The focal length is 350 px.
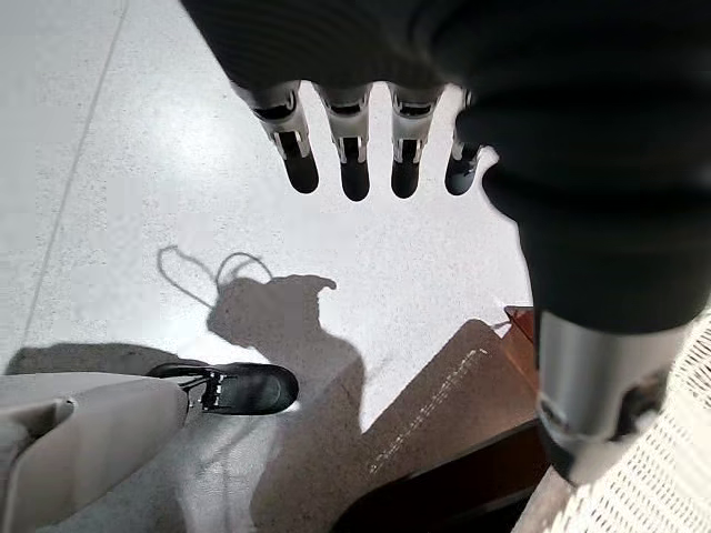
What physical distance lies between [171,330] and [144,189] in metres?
0.20

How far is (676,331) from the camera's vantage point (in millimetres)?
61

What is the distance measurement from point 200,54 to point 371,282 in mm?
442

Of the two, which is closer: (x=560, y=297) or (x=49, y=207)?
(x=560, y=297)

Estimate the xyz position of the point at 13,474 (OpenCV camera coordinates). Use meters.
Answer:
(-0.143, 0.077, 0.141)

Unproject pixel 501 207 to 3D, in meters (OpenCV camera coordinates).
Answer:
(0.026, -0.015, 0.065)

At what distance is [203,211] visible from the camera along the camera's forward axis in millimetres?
513

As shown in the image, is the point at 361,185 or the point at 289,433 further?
the point at 289,433

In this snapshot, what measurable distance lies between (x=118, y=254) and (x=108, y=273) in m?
0.03

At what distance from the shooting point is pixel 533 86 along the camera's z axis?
5.0 cm

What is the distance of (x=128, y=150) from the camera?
49.2 cm

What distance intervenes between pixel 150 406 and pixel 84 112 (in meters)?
0.46

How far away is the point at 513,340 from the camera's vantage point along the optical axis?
65.0cm

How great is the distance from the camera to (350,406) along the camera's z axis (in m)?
0.54

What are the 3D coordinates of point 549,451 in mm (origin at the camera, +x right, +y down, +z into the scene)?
(50, 44, 94)

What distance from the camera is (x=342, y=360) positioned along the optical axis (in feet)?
1.79

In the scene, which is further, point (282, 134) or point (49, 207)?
point (49, 207)

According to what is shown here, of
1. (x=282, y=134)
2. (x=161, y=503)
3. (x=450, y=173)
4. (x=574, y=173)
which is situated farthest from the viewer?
(x=161, y=503)

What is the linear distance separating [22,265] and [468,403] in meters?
0.67

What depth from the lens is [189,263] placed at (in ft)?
1.64

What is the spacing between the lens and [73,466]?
0.17 m

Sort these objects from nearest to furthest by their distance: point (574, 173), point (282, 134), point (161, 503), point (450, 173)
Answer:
point (574, 173) → point (282, 134) → point (450, 173) → point (161, 503)

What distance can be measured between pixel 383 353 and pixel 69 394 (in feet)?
1.39
